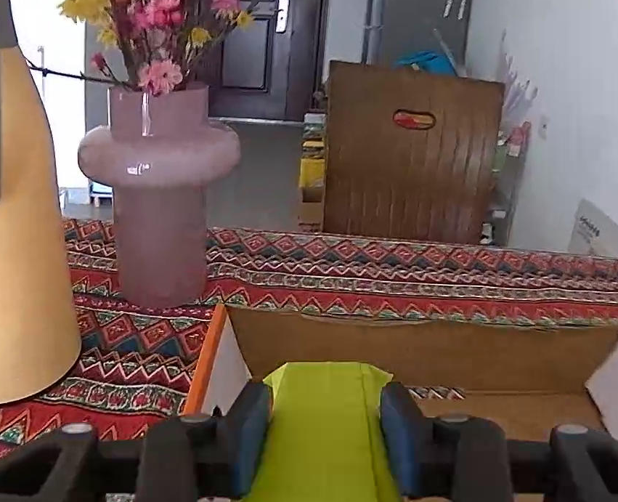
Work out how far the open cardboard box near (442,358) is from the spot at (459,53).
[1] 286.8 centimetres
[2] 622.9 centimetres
1
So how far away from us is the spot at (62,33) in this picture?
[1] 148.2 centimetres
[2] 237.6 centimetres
2
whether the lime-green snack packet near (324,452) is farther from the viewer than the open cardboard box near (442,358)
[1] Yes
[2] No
2
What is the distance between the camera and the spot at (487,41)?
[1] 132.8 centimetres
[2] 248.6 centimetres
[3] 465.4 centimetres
2
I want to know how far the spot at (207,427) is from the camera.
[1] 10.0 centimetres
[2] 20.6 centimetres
1
